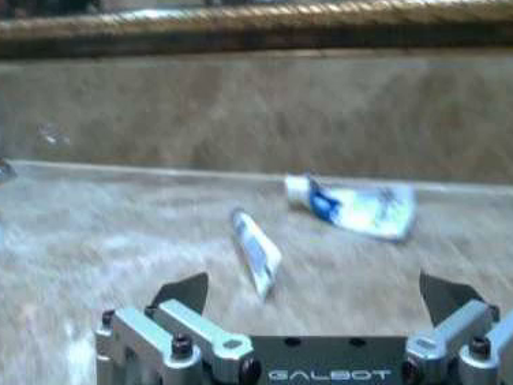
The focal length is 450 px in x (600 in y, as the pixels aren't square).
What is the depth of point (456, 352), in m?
0.131
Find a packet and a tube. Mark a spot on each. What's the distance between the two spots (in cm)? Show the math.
Packet: pixel (352, 206), depth ≈ 44.5 cm
Tube: pixel (255, 250), depth ≈ 37.6 cm
Gap across the image ≈ 9.4 cm
Depth gap = 44.5 − 37.6 = 6.9 cm
Total distance = √(gap across the image² + depth gap²) = √(9.4² + 6.9²) = 11.7 cm
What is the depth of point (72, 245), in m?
0.419
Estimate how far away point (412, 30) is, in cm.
47.8
